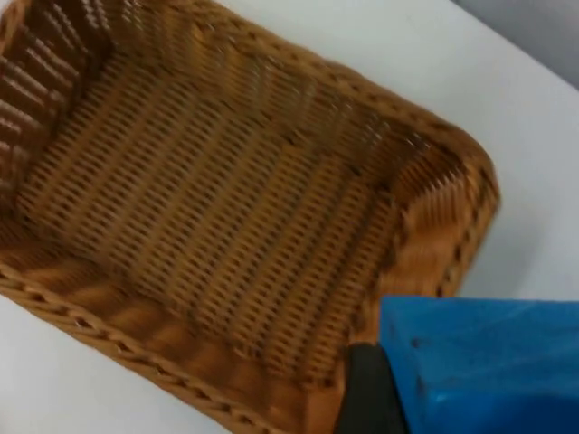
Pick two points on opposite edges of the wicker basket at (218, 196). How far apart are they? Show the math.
Actual size ~ 19.5 cm
Edges: (117, 361), (287, 44)
Apparent size = sqrt((287 - 117)**2 + (361 - 44)**2) = 360 px
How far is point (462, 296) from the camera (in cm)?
35.2
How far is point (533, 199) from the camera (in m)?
0.363
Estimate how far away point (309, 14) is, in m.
0.387
